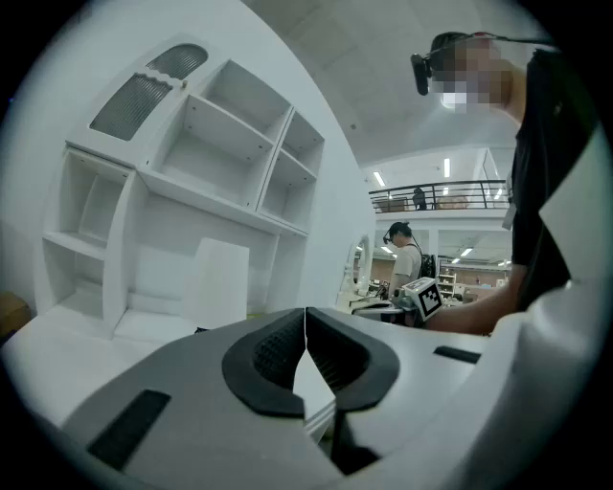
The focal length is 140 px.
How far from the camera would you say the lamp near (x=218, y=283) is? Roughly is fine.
Roughly 27cm from the viewpoint.
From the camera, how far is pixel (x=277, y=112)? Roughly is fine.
Close to 59cm.
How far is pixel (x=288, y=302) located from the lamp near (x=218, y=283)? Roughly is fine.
Straight line: 48cm.
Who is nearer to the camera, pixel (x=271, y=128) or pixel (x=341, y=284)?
Closer: pixel (x=271, y=128)
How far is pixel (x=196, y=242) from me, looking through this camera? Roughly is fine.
It's 57cm away.
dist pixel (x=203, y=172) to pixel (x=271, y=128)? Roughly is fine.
41cm
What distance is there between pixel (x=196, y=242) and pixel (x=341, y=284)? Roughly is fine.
I get 126cm.
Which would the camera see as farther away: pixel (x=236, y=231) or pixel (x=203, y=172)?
Pixel (x=236, y=231), it's more distant.
